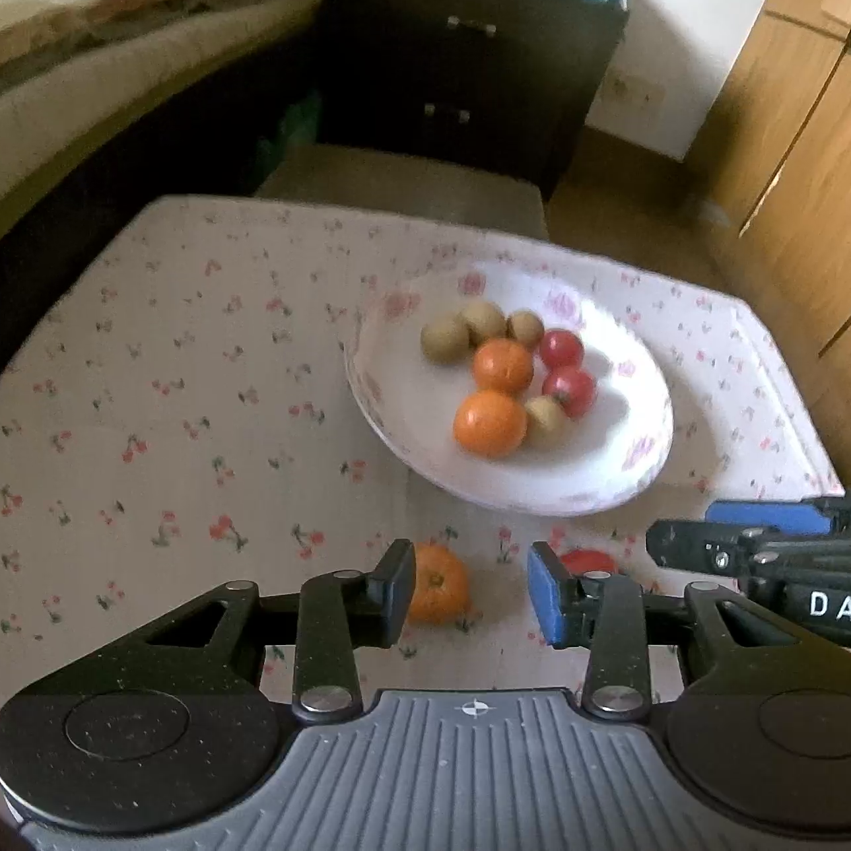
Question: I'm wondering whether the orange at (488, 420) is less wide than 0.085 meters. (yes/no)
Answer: Yes.

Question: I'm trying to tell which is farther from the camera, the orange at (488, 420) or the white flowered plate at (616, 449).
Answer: the white flowered plate

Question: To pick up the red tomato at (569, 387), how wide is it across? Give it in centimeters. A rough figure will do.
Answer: Somewhere near 3 centimeters.

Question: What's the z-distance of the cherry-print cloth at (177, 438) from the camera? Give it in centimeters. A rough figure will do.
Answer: Roughly 21 centimeters.

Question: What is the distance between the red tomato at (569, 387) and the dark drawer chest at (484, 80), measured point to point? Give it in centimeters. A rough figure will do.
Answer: Roughly 84 centimeters in a straight line.

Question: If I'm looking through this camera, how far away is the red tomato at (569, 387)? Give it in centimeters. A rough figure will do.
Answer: Estimated at 26 centimeters.

